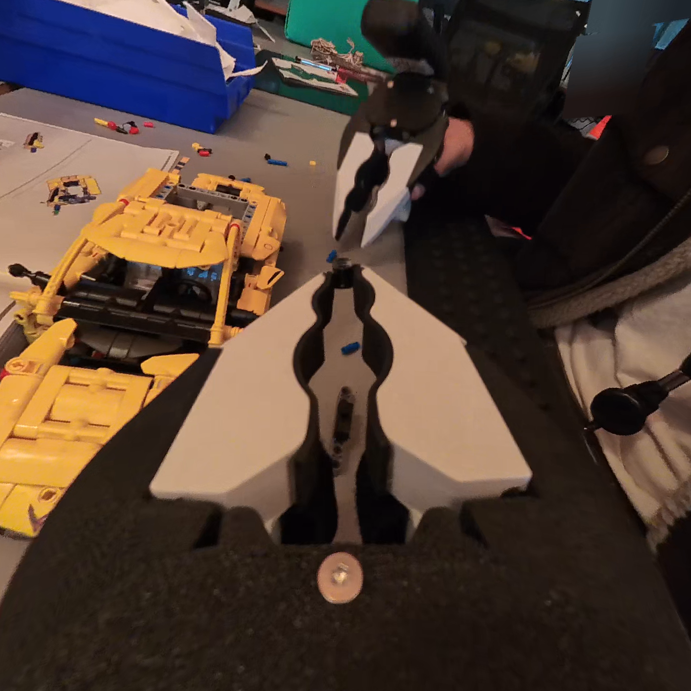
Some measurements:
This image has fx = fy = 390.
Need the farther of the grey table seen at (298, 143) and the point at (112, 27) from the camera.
The grey table seen at (298, 143)
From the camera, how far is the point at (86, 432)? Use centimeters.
Approx. 15.7 centimeters
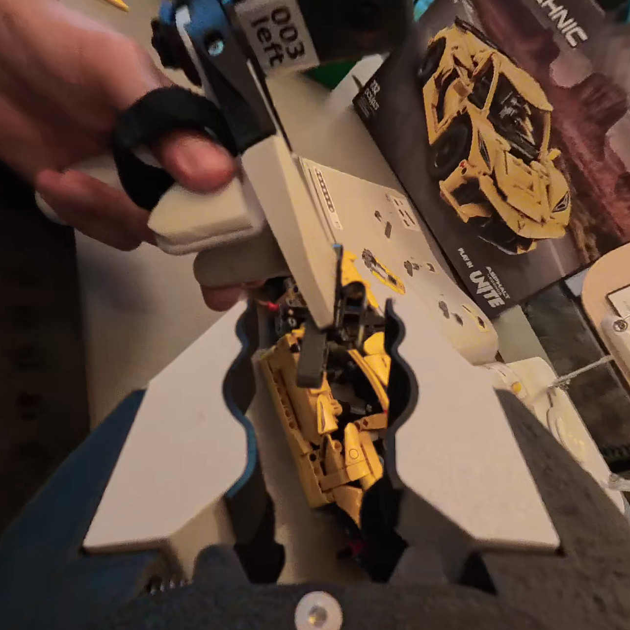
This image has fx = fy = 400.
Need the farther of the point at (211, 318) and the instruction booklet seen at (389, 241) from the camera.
The instruction booklet seen at (389, 241)
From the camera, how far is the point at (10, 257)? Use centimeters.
Approx. 18.9 centimeters
